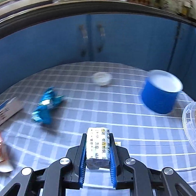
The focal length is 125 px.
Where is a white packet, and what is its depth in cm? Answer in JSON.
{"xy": [97, 148], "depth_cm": 9.1}
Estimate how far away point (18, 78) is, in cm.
29.8
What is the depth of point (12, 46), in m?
0.235
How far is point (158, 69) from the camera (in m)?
0.772
